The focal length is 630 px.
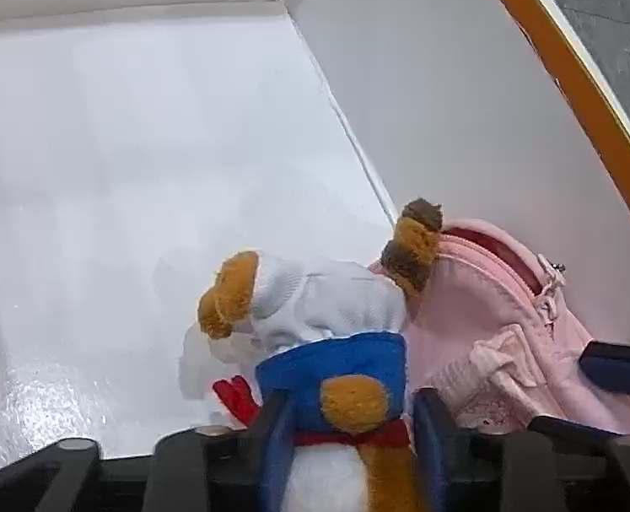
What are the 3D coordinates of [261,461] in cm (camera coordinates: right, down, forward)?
(-0.9, 3.4, 10.2)

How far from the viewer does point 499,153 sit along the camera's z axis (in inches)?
9.48

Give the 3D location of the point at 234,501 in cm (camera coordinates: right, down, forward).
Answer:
(-1.3, 3.9, 9.6)

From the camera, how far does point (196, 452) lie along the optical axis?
0.10m

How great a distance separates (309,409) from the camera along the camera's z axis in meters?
0.14

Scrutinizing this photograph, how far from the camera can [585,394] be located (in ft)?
0.62

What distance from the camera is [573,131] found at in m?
0.21

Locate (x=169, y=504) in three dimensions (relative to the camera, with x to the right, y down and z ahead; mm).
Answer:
(-20, 33, 79)

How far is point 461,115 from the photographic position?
253 mm

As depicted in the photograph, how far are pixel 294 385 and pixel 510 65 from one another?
15.7cm

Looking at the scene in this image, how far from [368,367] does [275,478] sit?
3.9 centimetres

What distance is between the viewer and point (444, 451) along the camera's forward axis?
10.6 cm

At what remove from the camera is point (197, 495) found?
0.272 feet

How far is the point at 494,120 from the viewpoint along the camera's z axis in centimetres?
24.0
